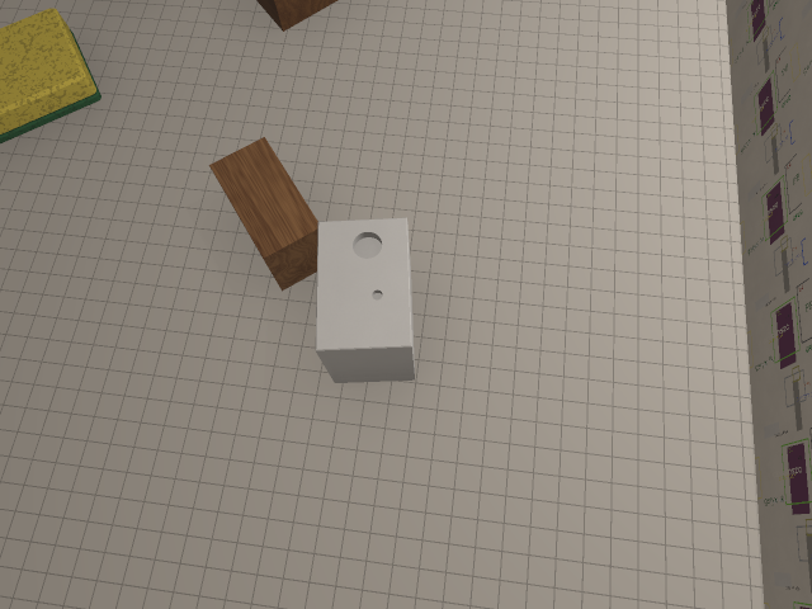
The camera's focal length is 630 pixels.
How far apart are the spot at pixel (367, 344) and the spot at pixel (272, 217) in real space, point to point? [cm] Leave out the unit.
9.7

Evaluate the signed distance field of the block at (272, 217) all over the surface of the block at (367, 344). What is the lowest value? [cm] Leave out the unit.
0.6

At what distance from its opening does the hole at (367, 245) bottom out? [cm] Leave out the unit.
0.6

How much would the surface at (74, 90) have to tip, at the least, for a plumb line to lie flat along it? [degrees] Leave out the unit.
1

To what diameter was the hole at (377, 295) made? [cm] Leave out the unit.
0.5

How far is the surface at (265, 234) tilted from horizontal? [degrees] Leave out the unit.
0

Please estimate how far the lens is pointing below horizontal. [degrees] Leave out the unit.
69

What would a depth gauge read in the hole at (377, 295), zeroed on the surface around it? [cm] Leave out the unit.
0.4

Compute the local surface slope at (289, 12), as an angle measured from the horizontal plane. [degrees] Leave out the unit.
90

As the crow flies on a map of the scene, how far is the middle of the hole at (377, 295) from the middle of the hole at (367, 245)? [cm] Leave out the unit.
2.7

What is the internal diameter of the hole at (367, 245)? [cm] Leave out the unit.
1.5

